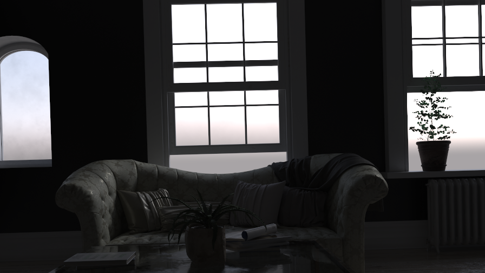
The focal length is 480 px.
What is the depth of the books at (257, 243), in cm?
279.0
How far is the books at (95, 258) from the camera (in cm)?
242.5
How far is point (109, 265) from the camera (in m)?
2.476
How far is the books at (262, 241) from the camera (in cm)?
278.4
